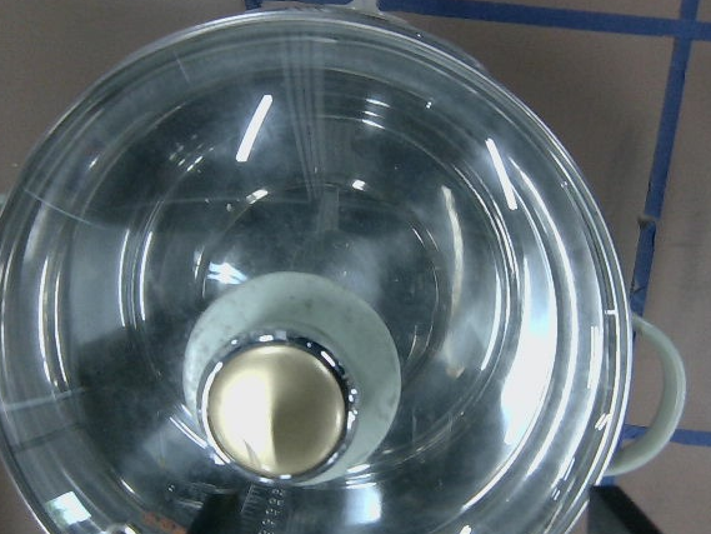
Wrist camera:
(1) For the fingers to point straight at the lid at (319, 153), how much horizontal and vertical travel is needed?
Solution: 1.4 inches left / 4.5 inches up
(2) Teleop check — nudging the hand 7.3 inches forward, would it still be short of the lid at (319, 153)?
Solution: no
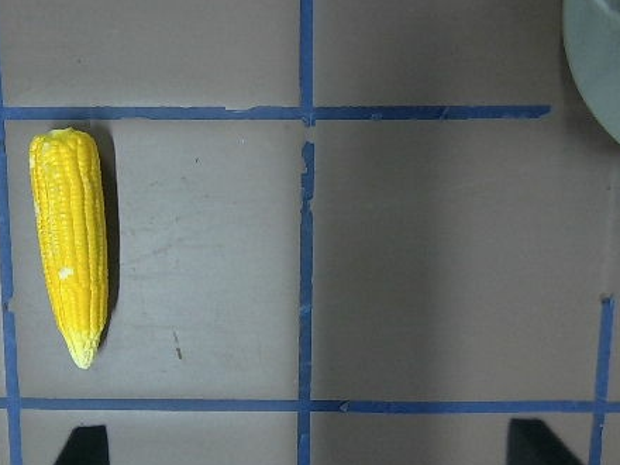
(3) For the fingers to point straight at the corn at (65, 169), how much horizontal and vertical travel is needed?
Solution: 5.8 inches left / 1.9 inches up
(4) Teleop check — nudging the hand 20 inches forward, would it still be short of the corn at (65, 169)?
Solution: no
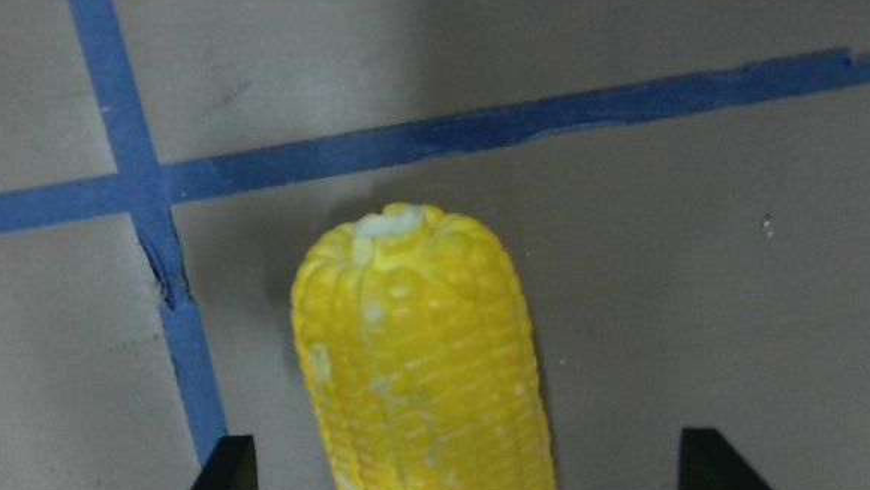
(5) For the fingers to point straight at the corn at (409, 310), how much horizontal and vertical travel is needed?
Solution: 0.5 inches left / 1.5 inches up
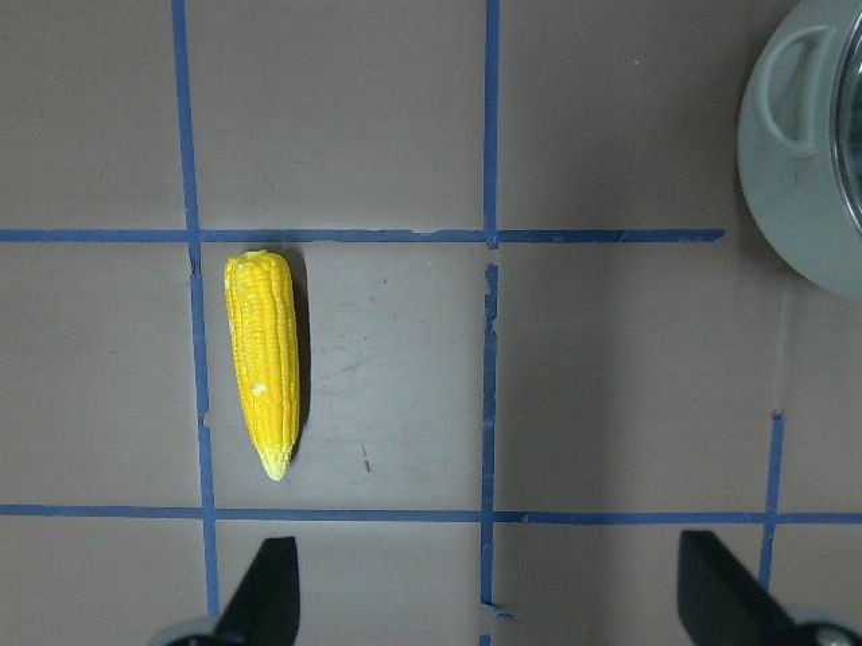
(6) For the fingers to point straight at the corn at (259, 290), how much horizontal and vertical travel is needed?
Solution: 5.7 inches left / 2.0 inches up
